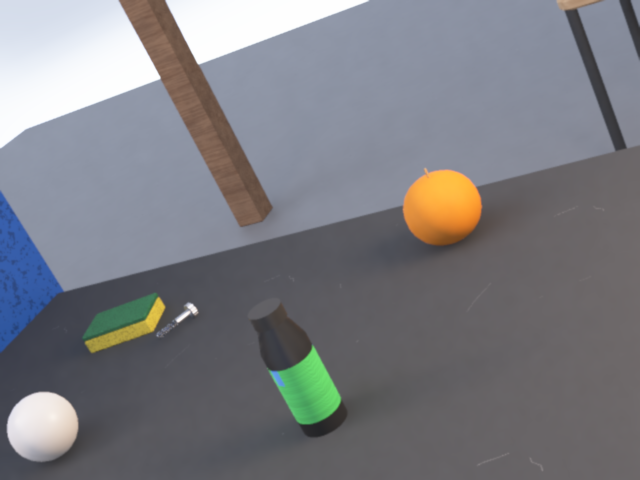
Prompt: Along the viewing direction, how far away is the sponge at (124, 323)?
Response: 121.9 cm.

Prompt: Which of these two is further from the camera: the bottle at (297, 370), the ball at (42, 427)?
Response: The ball.

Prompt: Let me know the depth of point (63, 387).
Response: 119.5 cm.

